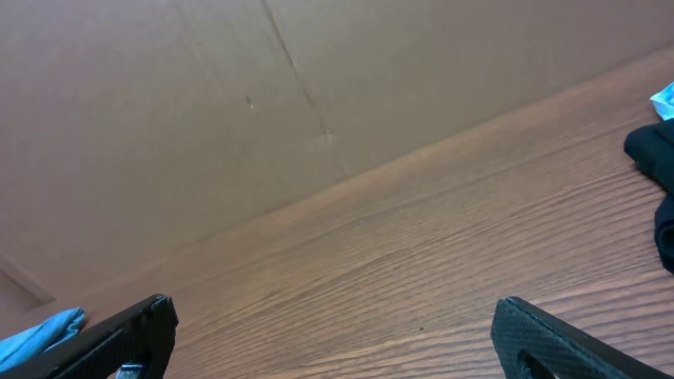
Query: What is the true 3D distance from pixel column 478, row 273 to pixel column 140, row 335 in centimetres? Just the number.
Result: 30.7
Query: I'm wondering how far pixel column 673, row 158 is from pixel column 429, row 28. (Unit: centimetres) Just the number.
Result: 36.0
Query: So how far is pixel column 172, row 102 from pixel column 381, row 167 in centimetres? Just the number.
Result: 39.3
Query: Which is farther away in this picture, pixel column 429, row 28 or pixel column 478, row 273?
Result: pixel column 429, row 28
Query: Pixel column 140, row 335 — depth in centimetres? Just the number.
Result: 7.9
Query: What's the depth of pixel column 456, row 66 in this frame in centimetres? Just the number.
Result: 55.4
